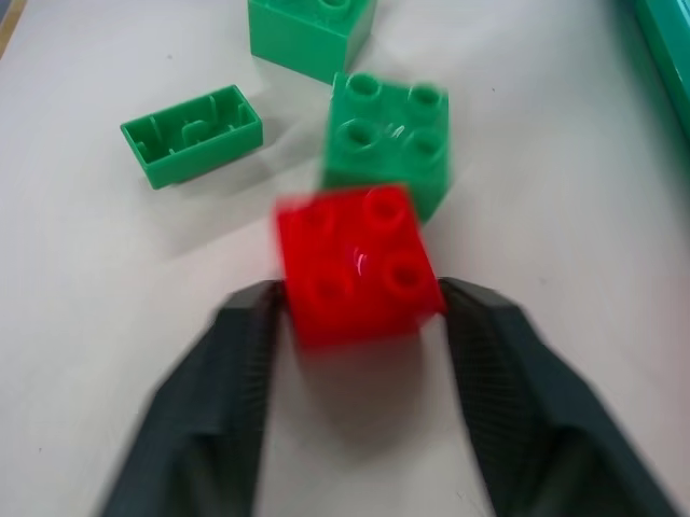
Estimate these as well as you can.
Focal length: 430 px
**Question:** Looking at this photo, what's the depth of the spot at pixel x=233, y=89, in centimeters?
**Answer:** 11.6

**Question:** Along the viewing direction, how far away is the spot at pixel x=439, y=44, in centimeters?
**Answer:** 15.6

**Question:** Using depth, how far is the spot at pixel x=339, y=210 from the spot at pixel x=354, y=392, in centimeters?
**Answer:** 4.3

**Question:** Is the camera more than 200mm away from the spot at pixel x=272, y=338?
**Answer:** Nope.

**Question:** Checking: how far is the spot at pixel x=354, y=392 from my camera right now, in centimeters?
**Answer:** 10.0

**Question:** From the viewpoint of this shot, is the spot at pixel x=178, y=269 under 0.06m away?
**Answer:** Nope.

